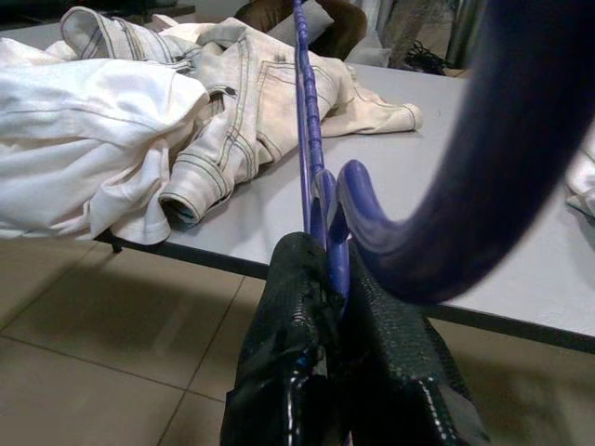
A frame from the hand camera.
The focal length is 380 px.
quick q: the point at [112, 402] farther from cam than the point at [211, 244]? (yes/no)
yes
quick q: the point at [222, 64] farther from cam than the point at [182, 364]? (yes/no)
no
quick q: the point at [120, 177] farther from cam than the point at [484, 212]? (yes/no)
yes
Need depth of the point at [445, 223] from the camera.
6.5 cm.
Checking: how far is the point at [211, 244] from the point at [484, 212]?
Around 23.0 cm, point to point.
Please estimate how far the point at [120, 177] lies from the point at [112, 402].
I get 79.7 cm.
